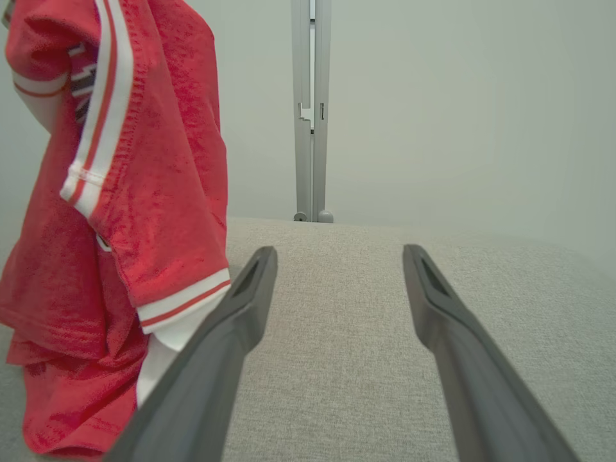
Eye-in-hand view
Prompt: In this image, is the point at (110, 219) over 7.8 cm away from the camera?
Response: yes

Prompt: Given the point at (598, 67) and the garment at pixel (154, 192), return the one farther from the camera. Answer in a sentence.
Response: The point at (598, 67) is more distant.

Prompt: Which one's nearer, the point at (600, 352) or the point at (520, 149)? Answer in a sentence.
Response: The point at (600, 352) is closer to the camera.

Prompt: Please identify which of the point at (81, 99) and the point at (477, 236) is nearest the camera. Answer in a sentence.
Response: The point at (81, 99) sits closer.

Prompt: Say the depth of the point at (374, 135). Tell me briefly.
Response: Roughly 71.5 cm from the viewpoint.

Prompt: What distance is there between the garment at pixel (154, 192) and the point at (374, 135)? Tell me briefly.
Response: 62.1 cm or so.

